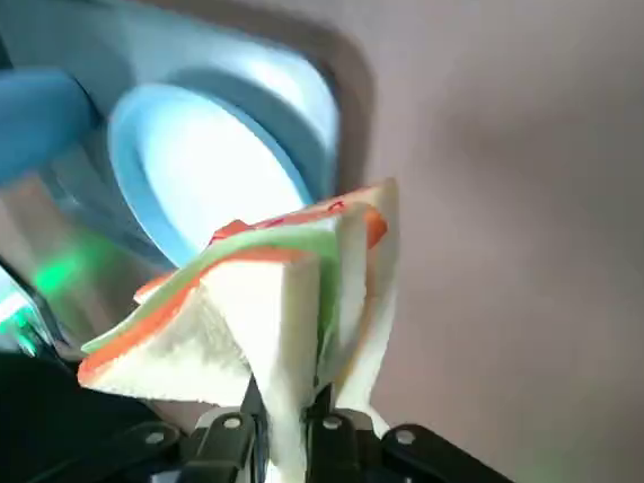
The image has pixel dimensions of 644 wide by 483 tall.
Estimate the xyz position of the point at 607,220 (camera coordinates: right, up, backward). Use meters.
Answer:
(0.134, 0.010, -0.205)

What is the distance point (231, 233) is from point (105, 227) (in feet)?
1.23

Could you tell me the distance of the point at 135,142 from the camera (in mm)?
325

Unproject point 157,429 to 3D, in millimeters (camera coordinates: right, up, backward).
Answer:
(-40, -46, -106)

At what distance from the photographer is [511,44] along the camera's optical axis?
0.599ft

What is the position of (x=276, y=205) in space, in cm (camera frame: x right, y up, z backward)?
(-3.0, 2.4, -29.3)

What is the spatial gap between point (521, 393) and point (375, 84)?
0.750 ft

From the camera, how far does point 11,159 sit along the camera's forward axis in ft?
0.96

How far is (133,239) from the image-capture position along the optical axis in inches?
17.61

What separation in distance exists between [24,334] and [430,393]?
0.84 m

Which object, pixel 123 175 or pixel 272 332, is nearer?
pixel 272 332

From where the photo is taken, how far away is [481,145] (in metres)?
0.21

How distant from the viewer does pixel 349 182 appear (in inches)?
10.59

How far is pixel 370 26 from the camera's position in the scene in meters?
0.21

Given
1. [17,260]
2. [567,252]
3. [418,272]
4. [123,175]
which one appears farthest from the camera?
[17,260]

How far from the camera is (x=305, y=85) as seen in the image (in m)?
0.24

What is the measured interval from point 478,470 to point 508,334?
0.20 metres

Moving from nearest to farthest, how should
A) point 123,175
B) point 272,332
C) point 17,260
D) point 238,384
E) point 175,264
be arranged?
point 272,332
point 238,384
point 123,175
point 175,264
point 17,260

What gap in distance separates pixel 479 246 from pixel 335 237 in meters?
0.16

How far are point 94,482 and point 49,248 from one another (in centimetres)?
64.5

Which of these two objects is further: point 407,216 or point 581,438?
point 581,438

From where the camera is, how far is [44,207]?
0.54 m

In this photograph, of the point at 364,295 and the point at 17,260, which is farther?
the point at 17,260
